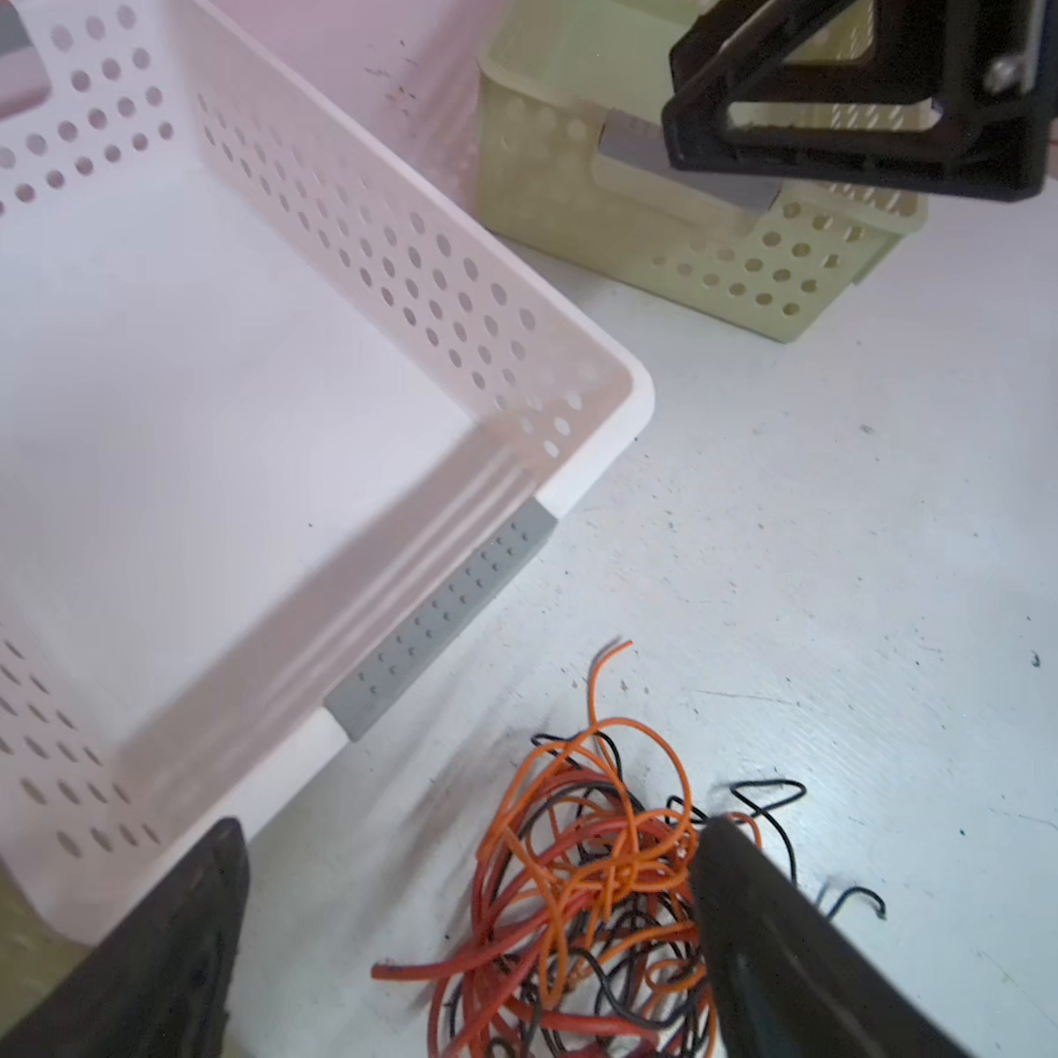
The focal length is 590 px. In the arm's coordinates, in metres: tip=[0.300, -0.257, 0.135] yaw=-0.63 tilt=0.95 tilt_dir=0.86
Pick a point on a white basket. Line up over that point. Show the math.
White basket: at (139, 443)
Where the gripper would land: (421, 856)
Error right in the image ~ -0.126 m
Error up in the image ~ 0.147 m
Image right, in the arm's axes = (cos(yaw), sin(yaw)) = (cos(-0.63), sin(-0.63)) = (0.808, -0.589)
Image up, in the arm's axes = (-sin(yaw), cos(yaw)) = (0.589, 0.808)
Move = error right * image right + error up * image up = -0.126 * (0.808, -0.589) + 0.147 * (0.589, 0.808) = (-0.015, 0.193) m
Goal = tip + move = (0.300, -0.257) + (-0.015, 0.193) = (0.285, -0.064) m
Distance to move = sqrt((-0.015)**2 + 0.193**2) = 0.194 m
Already lined up (within 0.02 m)? 0.194 >= 0.02, so no
